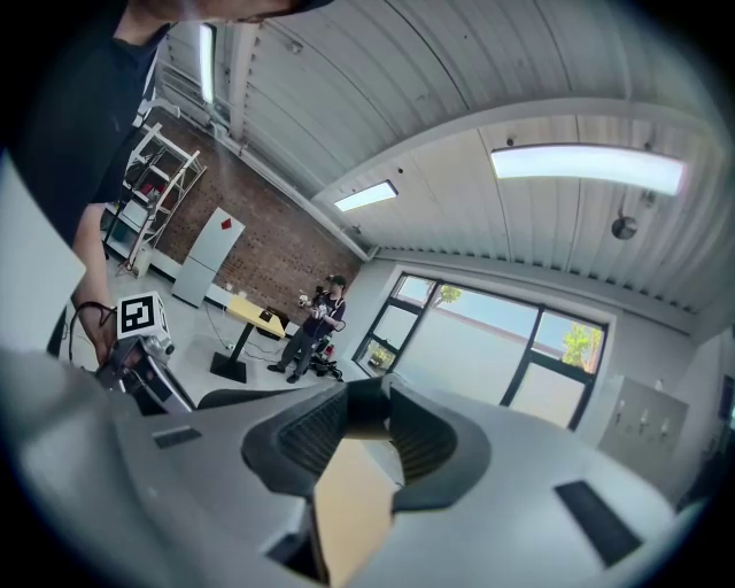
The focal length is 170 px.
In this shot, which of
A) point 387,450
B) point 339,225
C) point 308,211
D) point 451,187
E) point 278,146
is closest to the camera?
point 451,187

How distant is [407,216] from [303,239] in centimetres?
214.9

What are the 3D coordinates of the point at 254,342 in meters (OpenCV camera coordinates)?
(-1.886, 0.737, 2.461)

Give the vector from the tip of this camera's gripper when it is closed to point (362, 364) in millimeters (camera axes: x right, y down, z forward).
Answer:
(-154, 1286, 3207)

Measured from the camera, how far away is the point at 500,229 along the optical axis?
1624mm

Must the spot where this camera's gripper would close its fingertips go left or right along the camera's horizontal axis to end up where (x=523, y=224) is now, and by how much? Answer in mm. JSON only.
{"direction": "right", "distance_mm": 1578}

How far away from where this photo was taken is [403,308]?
10.800ft

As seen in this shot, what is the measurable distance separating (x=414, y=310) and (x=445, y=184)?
2.116 metres

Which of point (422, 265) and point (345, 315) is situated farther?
point (345, 315)

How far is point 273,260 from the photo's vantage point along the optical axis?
3117 millimetres

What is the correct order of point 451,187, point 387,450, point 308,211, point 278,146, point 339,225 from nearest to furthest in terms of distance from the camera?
1. point 451,187
2. point 387,450
3. point 278,146
4. point 308,211
5. point 339,225

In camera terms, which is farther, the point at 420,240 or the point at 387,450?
the point at 420,240

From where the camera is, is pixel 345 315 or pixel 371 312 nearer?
pixel 371 312

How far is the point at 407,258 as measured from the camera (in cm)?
331.1

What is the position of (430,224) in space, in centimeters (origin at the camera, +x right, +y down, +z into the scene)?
(85.8, -105.2, 230.8)

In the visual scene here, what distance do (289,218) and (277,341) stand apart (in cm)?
244.5

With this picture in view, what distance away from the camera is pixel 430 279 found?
3.215m

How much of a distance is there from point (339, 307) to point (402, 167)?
1861 mm

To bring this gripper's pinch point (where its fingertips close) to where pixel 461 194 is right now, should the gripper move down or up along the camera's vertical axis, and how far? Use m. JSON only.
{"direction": "up", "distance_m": 1.143}

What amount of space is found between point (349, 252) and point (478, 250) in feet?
9.219

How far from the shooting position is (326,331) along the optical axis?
227.9 cm

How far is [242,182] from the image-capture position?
2372mm

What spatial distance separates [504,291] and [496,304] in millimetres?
243

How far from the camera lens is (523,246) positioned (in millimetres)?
1592

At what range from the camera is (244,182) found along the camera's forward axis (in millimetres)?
2383

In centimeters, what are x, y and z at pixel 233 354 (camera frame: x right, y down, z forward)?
(-149.9, 62.3, 155.9)

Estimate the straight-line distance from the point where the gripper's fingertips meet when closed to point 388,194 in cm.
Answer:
195.7
